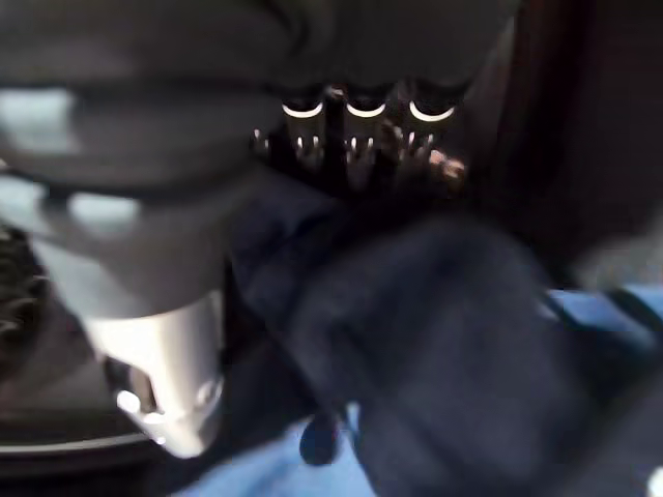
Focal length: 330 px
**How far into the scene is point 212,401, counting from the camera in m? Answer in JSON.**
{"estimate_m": 0.082}

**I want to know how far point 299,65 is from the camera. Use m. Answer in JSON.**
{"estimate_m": 0.064}

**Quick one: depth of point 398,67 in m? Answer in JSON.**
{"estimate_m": 0.071}

